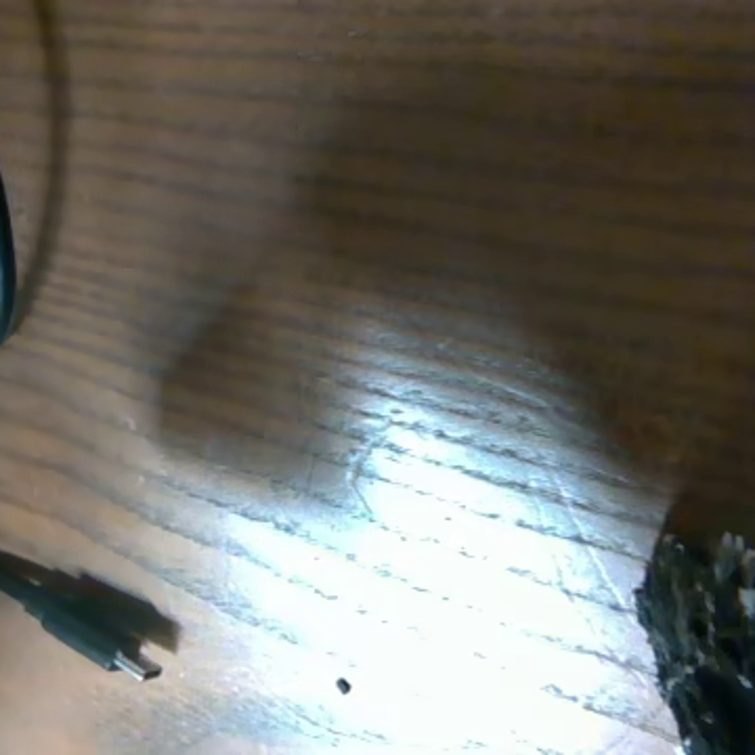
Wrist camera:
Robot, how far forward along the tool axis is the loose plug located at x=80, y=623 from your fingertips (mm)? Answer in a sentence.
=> Looking down the gripper's axis, the fingertips are behind the loose plug located at x=80, y=623 by 34 mm.
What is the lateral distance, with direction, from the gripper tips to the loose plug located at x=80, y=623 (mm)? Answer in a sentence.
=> For the fingers to line up with the loose plug located at x=80, y=623, the hand should shift 43 mm left.
